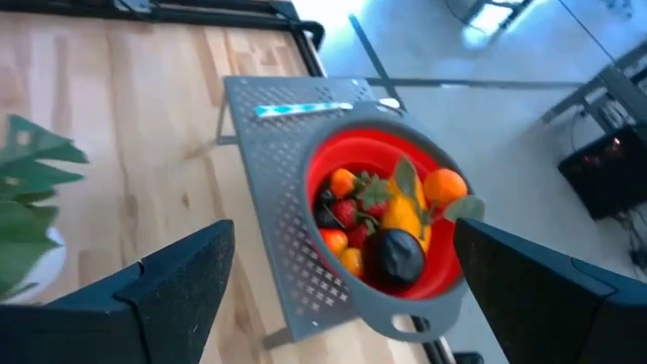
**Find: distance between gripper tips and the bowl at (389, 219). I need it in centimetres. Roughly is fine.**
23

